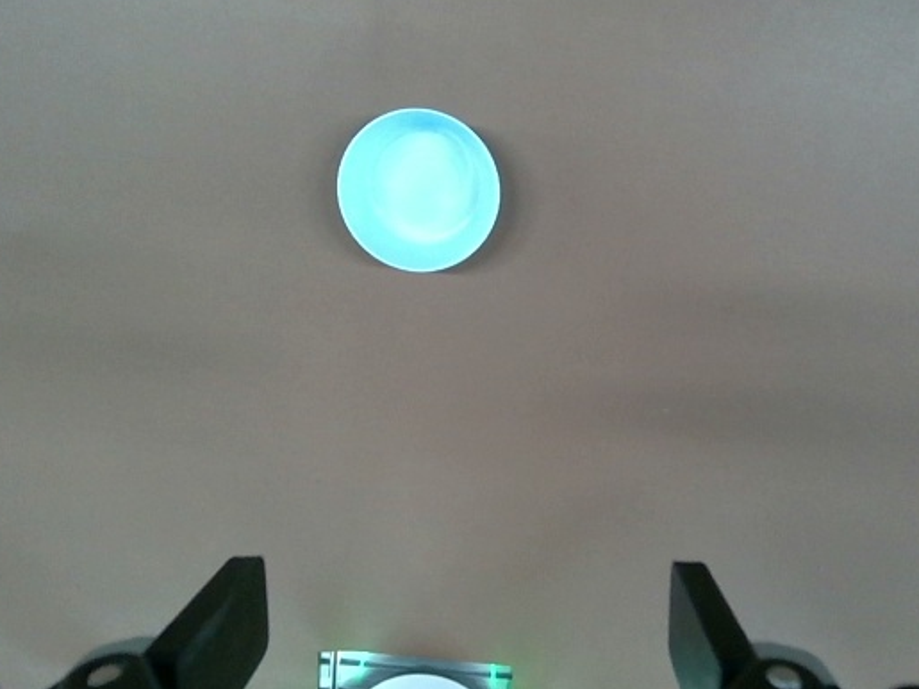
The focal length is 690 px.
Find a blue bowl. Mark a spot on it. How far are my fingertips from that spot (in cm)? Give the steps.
Where the fingertips would meet: pixel (474, 577), depth ≈ 16.4 cm
Blue bowl: pixel (418, 179), depth ≈ 54.7 cm
Forward = object depth − fingertip depth = 54.7 − 16.4 = 38.3 cm
Right of the fingertips ≈ -7.0 cm
Down from the fingertips ≈ -17.6 cm
Distance = √(forward² + right² + down²) = √(38.3² + (-7.0)² + (-17.6)²) = 42.7 cm
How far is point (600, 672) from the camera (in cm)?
70.2
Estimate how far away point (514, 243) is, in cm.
56.7
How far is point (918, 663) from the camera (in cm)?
70.7
